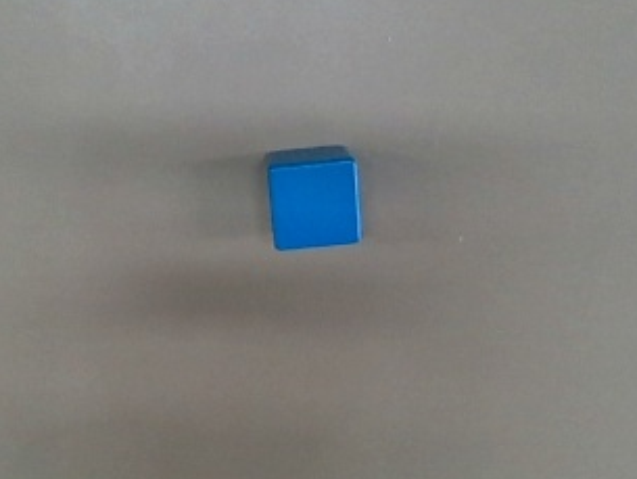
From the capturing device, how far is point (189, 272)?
1.685 feet

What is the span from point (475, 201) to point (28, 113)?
282mm

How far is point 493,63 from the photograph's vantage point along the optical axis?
0.494 metres

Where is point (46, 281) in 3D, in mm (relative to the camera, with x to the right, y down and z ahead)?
(-175, 27, 507)

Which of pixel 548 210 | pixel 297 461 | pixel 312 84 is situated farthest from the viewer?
pixel 297 461

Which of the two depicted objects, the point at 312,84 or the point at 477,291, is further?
the point at 477,291

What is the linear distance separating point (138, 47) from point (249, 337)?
19.8 centimetres

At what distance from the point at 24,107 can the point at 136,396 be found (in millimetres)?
202

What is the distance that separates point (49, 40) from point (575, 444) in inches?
17.19

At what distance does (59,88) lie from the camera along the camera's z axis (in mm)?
474

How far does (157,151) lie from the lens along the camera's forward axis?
0.491 m

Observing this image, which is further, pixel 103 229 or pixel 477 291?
pixel 477 291

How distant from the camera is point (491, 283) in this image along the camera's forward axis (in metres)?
0.534

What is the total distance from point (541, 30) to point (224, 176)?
21.0 centimetres

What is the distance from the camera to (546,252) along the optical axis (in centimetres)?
53.1

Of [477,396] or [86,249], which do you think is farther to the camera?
[477,396]

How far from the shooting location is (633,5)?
19.40 inches

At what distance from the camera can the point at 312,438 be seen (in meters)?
0.555

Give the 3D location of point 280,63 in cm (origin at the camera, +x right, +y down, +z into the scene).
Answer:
(-2.3, -10.5, 48.2)

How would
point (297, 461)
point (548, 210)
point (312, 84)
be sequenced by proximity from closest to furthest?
point (312, 84), point (548, 210), point (297, 461)

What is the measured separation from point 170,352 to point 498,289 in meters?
0.217

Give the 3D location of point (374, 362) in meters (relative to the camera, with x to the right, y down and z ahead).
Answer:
(0.036, 0.081, 0.542)

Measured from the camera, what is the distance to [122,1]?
46.4cm
